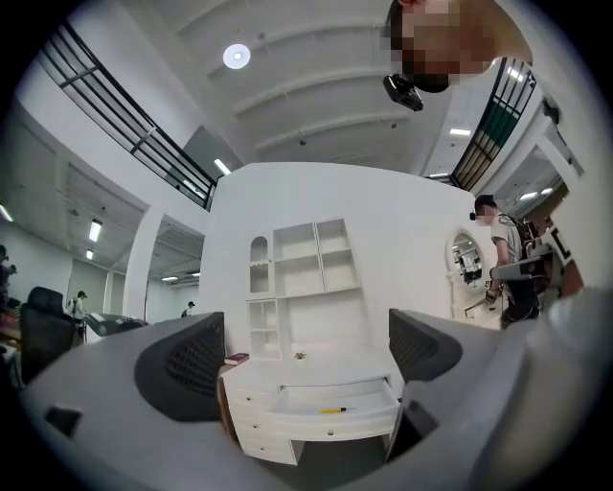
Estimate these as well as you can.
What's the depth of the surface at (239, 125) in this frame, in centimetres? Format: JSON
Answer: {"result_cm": 362}
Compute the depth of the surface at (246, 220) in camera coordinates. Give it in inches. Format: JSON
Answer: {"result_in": 76}
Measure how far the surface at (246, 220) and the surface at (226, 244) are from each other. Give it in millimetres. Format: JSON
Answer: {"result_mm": 443}
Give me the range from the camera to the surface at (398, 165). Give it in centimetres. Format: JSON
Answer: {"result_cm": 551}
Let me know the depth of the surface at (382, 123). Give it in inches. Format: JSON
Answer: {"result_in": 152}
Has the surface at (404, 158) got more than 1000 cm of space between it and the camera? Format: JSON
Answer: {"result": false}
